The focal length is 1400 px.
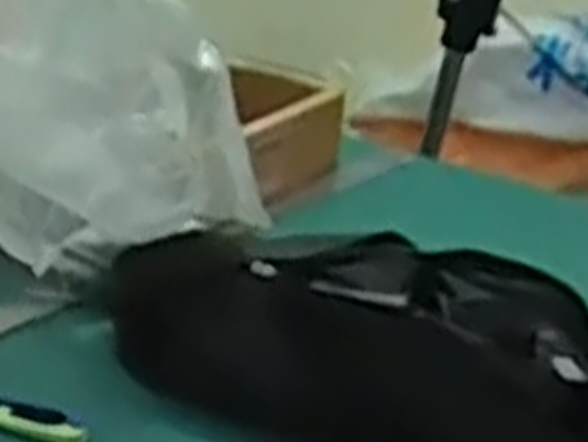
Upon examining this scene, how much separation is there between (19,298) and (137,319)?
0.151 meters

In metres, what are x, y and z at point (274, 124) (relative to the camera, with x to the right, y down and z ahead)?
(-0.015, -0.074, 1.082)

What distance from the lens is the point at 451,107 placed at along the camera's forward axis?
1.971 meters

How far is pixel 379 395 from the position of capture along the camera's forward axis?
71.8cm

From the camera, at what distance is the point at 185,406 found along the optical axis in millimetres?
758

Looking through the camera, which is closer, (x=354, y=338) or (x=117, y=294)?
(x=354, y=338)

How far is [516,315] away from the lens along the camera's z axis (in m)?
0.781

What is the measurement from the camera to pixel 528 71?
6.109 feet

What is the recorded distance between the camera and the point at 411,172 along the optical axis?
1.161 meters

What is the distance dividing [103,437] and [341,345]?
5.06 inches

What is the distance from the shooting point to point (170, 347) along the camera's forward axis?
740 millimetres

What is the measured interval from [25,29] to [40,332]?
7.09 inches

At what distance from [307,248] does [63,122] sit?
15.7 centimetres

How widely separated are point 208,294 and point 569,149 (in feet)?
4.470

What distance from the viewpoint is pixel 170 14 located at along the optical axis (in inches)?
28.93

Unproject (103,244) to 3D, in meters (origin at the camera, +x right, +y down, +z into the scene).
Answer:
(-0.112, 0.014, 0.822)

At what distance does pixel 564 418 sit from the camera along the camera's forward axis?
739 mm

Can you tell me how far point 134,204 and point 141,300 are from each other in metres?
0.070

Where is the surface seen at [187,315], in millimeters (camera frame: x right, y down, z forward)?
(-55, 49, 728)
